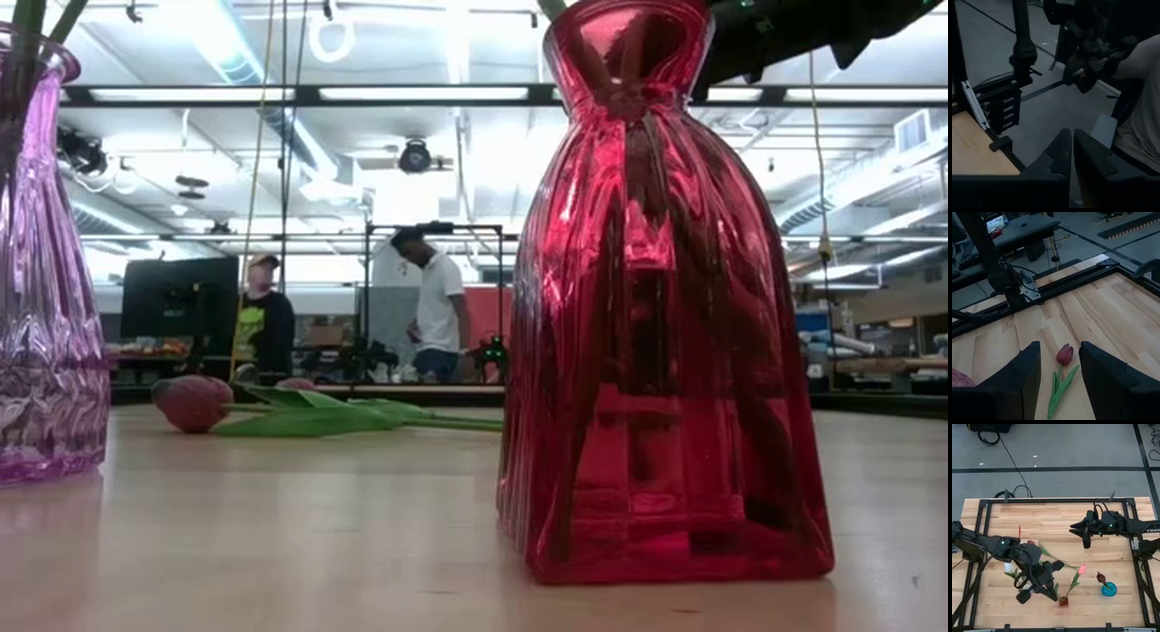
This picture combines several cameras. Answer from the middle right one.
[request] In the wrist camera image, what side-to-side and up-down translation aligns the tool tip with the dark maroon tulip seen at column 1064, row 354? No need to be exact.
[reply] 3 centimeters to the right, then 16 centimeters down
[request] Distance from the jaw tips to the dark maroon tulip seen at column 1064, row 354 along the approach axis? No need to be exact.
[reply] 25 centimeters
